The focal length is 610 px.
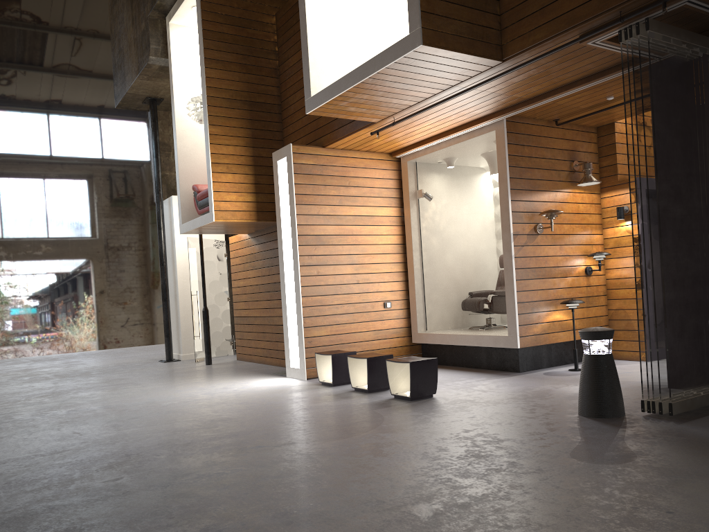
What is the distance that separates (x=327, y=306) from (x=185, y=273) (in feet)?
15.9

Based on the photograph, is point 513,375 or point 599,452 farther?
point 513,375

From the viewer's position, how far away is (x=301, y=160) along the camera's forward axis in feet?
26.4

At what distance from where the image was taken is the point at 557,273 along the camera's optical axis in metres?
7.60

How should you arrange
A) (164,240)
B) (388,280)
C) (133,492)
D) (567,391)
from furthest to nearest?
(164,240), (388,280), (567,391), (133,492)

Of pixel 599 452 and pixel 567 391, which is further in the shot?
pixel 567 391

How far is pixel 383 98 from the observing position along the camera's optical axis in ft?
20.6

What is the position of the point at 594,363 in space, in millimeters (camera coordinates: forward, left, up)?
(4807, -1881, -522)

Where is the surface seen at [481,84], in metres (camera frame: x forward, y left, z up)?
(5.82, -1.21, 2.01)

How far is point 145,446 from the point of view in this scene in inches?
188

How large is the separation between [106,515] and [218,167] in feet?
20.4

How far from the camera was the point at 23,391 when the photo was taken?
873cm

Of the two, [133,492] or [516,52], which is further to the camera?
[516,52]

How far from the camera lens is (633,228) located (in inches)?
187

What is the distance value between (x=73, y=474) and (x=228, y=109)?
6.08m

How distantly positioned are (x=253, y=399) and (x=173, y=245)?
20.4 feet

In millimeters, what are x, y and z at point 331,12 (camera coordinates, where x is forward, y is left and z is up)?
(6711, 246, 3113)

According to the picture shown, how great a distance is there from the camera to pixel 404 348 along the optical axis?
8.85m

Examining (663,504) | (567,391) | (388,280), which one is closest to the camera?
(663,504)

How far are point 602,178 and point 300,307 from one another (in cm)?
432

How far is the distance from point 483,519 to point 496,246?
23.7 feet

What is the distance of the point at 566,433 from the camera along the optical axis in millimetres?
4349

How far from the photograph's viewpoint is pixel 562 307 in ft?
25.0
